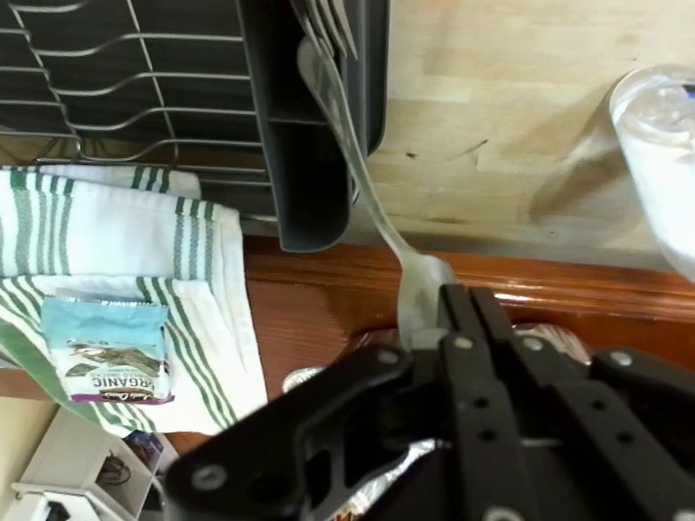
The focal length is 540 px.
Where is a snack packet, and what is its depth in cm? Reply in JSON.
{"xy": [109, 350], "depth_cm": 42.7}
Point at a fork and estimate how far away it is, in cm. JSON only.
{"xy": [335, 23], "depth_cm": 26.9}
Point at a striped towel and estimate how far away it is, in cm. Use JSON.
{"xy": [106, 226], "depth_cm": 41.7}
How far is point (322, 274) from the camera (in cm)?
42.6
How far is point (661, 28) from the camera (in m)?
0.40
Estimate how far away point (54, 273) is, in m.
0.42
